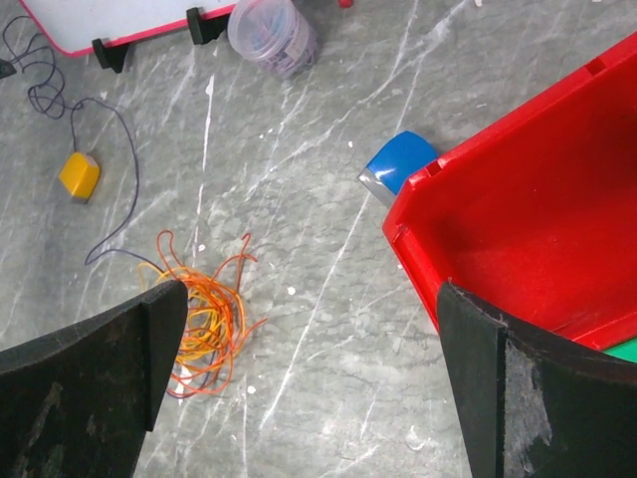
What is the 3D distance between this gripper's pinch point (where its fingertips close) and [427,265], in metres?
0.138

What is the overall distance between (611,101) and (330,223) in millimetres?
204

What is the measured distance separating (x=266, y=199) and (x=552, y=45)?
249 mm

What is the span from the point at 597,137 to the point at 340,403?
0.841ft

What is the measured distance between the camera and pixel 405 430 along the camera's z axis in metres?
0.307

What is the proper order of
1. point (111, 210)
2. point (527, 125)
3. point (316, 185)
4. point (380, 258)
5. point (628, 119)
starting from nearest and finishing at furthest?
point (527, 125) → point (628, 119) → point (380, 258) → point (316, 185) → point (111, 210)

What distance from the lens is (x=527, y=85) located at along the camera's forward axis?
0.290 metres

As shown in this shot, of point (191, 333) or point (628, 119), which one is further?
point (191, 333)

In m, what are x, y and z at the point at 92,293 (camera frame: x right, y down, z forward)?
(-0.261, 0.062, 0.500)

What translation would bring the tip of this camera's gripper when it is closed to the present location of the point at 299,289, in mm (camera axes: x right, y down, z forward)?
(-14, 24, 214)

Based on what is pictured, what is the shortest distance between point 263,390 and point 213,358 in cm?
6.1

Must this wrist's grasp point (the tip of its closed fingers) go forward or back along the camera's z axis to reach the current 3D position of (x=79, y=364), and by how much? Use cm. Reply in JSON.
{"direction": "back", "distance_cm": 6.4}

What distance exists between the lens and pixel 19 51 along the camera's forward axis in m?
0.647

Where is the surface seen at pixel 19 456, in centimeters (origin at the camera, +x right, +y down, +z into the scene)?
(-4.8, 3.5, 6.9)

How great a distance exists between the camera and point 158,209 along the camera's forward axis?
1.502 feet

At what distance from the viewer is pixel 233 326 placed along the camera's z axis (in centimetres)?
39.1

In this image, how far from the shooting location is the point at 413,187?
0.791 ft

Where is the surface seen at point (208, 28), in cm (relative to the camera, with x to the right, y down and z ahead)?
(-10.5, -20.0, 41.0)

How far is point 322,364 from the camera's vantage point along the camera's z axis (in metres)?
0.344

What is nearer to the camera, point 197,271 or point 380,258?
point 380,258

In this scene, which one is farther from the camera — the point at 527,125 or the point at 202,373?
the point at 202,373

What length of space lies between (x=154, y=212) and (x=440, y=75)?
31.5 centimetres

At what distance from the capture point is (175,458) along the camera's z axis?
16.23 inches

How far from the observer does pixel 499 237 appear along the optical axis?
0.287 metres

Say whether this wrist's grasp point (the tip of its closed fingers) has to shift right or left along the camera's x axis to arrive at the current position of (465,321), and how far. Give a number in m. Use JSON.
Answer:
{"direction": "right", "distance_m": 0.042}

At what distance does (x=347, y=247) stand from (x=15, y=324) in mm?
496

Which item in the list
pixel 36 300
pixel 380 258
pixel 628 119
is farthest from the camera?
pixel 36 300
